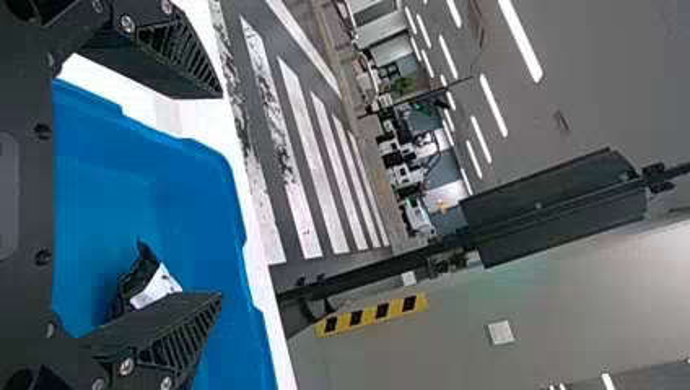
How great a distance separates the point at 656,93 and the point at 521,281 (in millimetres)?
1704

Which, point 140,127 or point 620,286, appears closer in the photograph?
point 140,127

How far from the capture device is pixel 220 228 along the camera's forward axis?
43.9cm

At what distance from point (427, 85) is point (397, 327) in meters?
6.809

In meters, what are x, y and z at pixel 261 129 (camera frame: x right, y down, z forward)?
(-0.698, -0.504, 2.762)

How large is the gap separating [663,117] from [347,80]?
6013 mm

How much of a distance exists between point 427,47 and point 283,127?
226.25 inches

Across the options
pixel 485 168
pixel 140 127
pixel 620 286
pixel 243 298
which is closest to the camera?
pixel 140 127

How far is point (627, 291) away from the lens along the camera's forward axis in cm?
200.0

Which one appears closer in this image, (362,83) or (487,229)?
(487,229)

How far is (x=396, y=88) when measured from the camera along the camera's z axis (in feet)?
26.990

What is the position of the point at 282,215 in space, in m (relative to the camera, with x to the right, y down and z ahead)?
(-0.500, 0.161, 2.598)

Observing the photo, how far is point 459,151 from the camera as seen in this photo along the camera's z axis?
826.6cm

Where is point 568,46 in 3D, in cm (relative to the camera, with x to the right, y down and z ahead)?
(210.1, -142.1, 337.5)

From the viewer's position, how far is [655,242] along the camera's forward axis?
6.521 ft

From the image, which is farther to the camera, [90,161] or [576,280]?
[576,280]

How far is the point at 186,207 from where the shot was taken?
0.447m

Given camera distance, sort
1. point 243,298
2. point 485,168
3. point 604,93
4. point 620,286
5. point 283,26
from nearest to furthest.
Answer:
1. point 243,298
2. point 620,286
3. point 604,93
4. point 283,26
5. point 485,168

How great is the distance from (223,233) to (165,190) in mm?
89

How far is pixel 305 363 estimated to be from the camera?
2.161 m

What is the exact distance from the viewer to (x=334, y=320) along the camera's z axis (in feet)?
8.107

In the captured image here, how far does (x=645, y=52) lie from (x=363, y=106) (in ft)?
19.189

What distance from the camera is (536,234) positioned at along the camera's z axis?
1580mm
